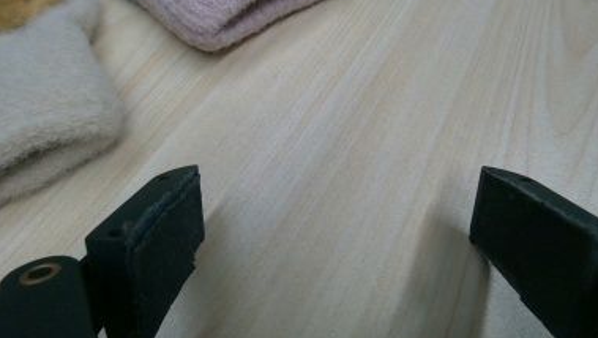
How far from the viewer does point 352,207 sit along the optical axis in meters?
0.108

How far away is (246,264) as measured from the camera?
0.330 ft

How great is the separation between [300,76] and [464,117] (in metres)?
0.063

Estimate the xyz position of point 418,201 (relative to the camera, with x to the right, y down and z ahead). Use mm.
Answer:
(38, 10, 108)

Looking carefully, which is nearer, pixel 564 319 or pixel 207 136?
pixel 564 319

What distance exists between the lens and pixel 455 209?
4.21 inches

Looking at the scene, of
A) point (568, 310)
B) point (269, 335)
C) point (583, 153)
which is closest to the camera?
point (568, 310)

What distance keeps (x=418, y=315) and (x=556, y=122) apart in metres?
0.088

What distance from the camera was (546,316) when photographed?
68 mm

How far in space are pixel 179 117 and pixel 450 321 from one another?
109 millimetres

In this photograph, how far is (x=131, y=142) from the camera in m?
0.120

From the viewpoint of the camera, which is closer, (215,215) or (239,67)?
(215,215)

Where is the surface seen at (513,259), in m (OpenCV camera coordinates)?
(0.049, 0.021, 0.076)

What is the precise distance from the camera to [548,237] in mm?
67

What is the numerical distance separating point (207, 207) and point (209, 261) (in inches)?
0.67

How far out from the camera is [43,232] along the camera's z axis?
0.106 meters

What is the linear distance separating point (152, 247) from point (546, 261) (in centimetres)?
7.7

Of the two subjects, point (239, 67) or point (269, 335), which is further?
point (239, 67)

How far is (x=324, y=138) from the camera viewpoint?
0.391 feet

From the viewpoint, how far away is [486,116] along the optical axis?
12.3cm

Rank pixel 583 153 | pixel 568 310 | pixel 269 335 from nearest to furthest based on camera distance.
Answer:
pixel 568 310
pixel 269 335
pixel 583 153

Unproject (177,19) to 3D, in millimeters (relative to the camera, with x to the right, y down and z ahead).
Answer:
(-45, -55, 126)
